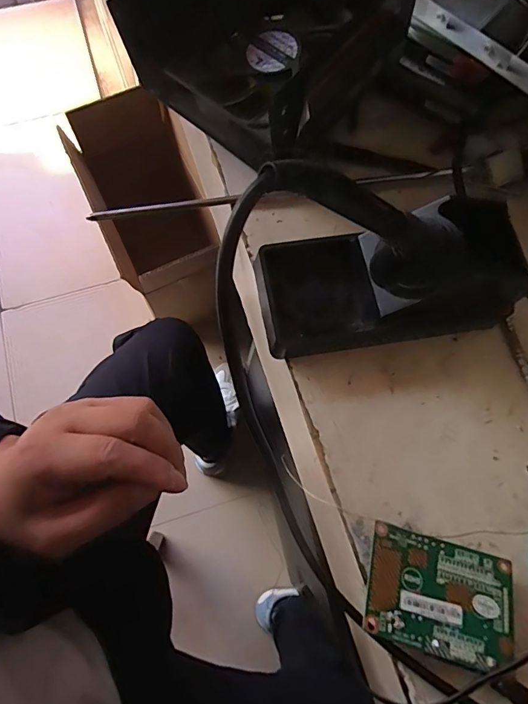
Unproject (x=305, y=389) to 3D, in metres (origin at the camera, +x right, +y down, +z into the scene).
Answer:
(0.024, 0.022, 0.282)

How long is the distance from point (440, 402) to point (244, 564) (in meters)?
0.809

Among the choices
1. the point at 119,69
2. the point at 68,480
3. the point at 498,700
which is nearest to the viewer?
the point at 68,480

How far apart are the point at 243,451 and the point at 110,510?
766 millimetres

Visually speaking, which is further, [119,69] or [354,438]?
[119,69]

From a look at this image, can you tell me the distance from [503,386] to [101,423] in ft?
0.801

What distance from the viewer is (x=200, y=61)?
0.341m

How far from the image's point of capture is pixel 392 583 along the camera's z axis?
0.822ft

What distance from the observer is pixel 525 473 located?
0.931 ft

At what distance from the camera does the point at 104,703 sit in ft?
1.161

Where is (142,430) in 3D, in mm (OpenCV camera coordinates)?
(-67, 42, 239)

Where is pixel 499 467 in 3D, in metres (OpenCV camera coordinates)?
(0.137, 0.066, 0.283)

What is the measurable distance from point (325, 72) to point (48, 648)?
42.4 cm

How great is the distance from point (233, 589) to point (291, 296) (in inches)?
33.50

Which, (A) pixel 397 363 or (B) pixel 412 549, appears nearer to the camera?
(B) pixel 412 549

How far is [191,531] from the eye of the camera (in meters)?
0.977

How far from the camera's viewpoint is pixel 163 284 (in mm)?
795

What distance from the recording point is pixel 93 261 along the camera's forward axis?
1337mm

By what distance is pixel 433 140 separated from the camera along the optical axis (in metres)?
0.336

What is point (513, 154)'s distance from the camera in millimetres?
307

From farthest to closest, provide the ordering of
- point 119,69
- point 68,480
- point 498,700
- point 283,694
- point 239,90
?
point 119,69 > point 283,694 > point 239,90 > point 498,700 > point 68,480

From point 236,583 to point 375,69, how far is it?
0.948 meters

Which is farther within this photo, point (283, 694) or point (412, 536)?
point (283, 694)
